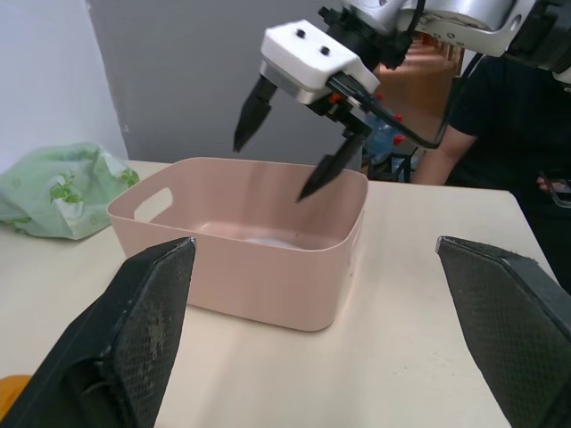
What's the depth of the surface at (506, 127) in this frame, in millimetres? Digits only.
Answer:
817
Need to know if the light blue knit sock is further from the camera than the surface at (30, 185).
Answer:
not in view
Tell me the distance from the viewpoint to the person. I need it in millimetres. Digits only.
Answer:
803
